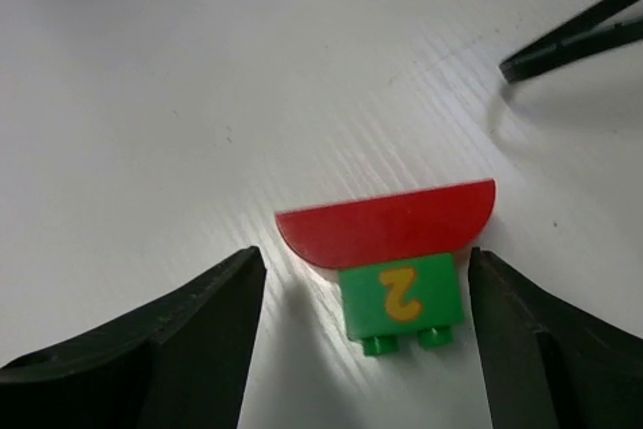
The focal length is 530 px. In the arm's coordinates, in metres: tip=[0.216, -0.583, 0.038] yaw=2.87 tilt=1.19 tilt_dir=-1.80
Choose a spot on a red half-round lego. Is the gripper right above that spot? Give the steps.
Red half-round lego: at (427, 222)
Where the gripper would land: (364, 265)
Gap right in the image ≈ 0.018 m
Gap up in the image ≈ 0.010 m
Image right, in the arm's axes = (cos(yaw), sin(yaw)) = (cos(2.87), sin(2.87)) = (-0.963, 0.268)
Image up, in the arm's axes = (-sin(yaw), cos(yaw)) = (-0.268, -0.963)
Move = gap right * image right + gap up * image up = 0.018 * (-0.963, 0.268) + 0.010 * (-0.268, -0.963) = (-0.020, -0.005) m
Target = tip + move = (0.216, -0.583) + (-0.020, -0.005) = (0.196, -0.588) m
Distance to move = sqrt((-0.020)^2 + (-0.005)^2) = 0.021 m
Lined up (within 0.02 m)? 0.021 >= 0.02, so no
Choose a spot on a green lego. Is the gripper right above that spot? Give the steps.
Green lego: at (405, 296)
Where the gripper would land: (364, 265)
Gap right in the image ≈ 0.012 m
Gap up in the image ≈ -0.010 m
Image right, in the arm's axes = (cos(yaw), sin(yaw)) = (cos(2.87), sin(2.87)) = (-0.963, 0.268)
Image up, in the arm's axes = (-sin(yaw), cos(yaw)) = (-0.268, -0.963)
Move = gap right * image right + gap up * image up = 0.012 * (-0.963, 0.268) + (-0.010) * (-0.268, -0.963) = (-0.009, 0.013) m
Target = tip + move = (0.216, -0.583) + (-0.009, 0.013) = (0.207, -0.570) m
Distance to move = sqrt((-0.009)^2 + 0.013^2) = 0.016 m
Lined up (within 0.02 m)? 0.016 < 0.02, so yes
